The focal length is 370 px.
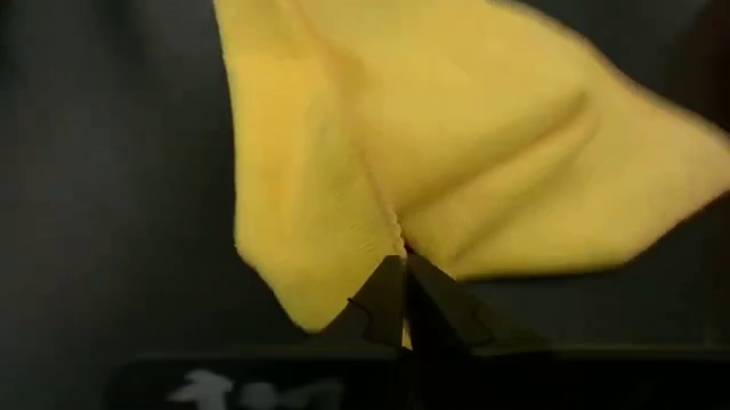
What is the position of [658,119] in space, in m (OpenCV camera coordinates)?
(0.137, -0.041, 0.170)

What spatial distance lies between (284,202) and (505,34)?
13.3 cm

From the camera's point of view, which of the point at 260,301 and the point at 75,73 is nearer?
the point at 260,301

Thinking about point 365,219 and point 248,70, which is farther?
point 248,70

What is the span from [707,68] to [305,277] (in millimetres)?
245

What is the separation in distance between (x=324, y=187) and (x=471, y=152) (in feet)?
0.202

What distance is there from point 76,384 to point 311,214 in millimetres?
114

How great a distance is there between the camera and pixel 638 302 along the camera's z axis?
0.478 ft

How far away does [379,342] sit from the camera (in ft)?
0.191

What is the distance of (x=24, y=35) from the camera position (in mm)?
253

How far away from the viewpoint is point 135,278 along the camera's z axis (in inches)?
6.42

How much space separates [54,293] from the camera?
16.2 cm

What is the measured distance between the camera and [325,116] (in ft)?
0.517

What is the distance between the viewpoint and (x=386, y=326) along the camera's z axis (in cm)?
6.3

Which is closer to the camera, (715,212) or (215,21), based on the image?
(715,212)

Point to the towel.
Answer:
[394,232]

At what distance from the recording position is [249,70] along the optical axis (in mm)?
176

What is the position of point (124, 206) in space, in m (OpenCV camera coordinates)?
(-0.119, 0.000, 0.182)
